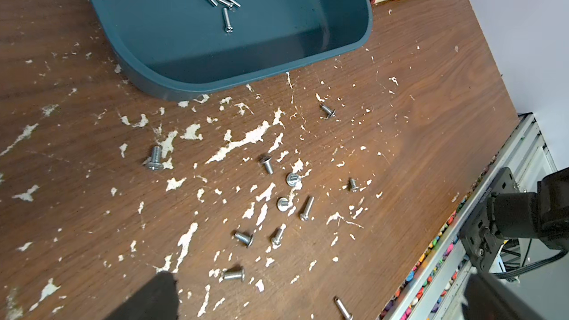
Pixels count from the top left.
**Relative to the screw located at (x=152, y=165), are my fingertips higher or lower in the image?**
Lower

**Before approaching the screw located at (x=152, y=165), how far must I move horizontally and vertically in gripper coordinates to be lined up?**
12.3 centimetres to the left, then 4.2 centimetres down

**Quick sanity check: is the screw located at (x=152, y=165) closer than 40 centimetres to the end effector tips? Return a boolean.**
True

